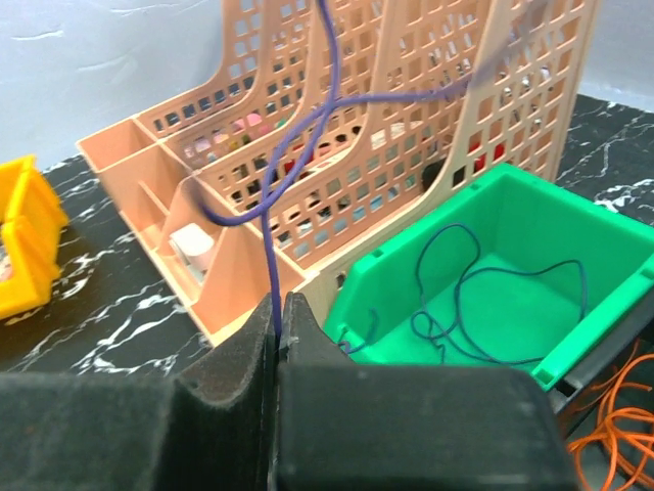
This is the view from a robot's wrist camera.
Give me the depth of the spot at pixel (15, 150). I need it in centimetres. approx. 60.4 centimetres
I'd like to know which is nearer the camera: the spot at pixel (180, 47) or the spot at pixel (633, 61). the spot at pixel (633, 61)
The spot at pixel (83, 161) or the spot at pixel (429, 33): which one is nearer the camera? the spot at pixel (429, 33)
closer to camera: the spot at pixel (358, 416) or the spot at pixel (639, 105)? the spot at pixel (358, 416)
